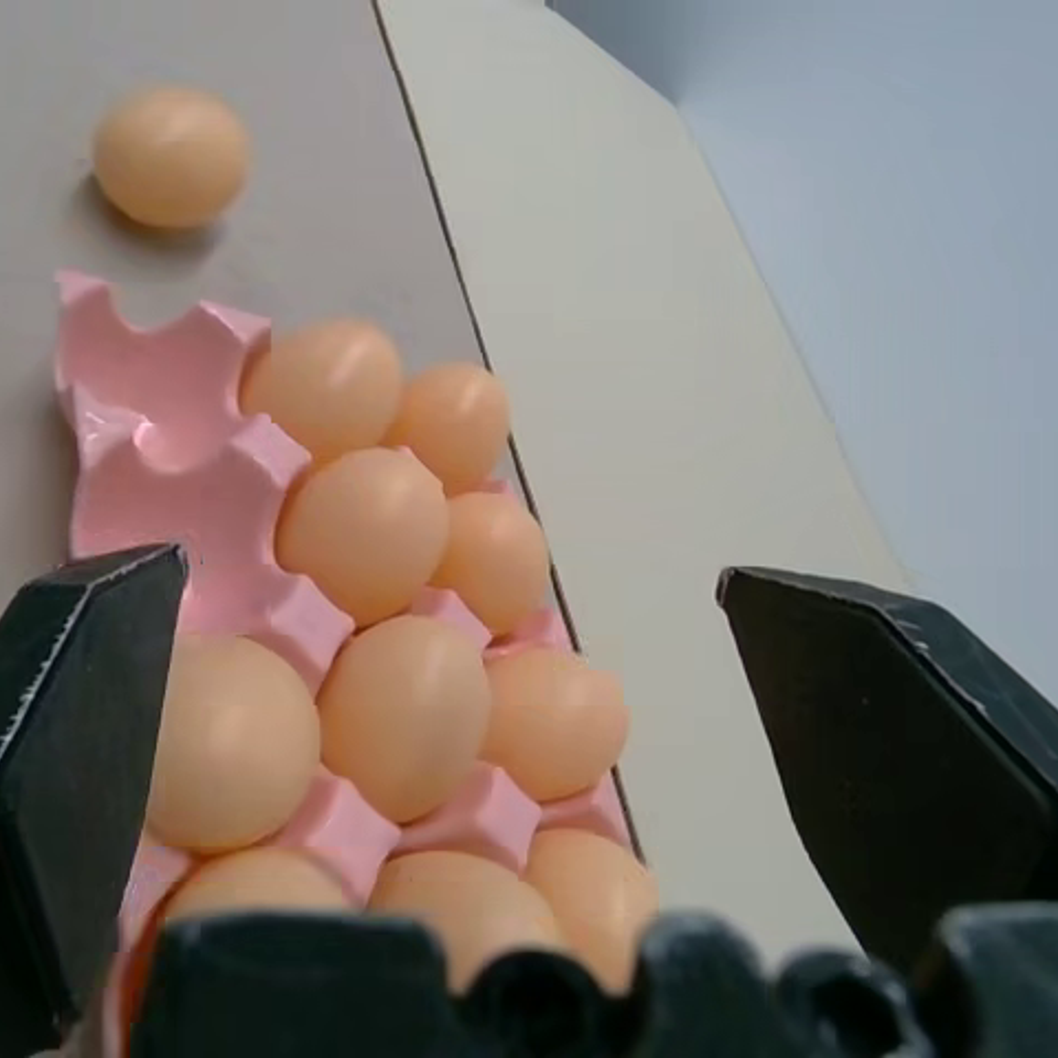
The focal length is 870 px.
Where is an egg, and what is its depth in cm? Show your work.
Pixel: (170, 148)
Opposite edges: (93, 158), (250, 158)
Size in the image = 250 − 93 = 157 px
Actual size ≈ 4.5 cm
Distance = focal length × actual size ÷ size in the image = 870 × 4.5 ÷ 157 = 24.9 cm
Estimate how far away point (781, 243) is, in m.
0.665
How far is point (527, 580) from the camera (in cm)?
23.3
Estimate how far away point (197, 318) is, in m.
0.224
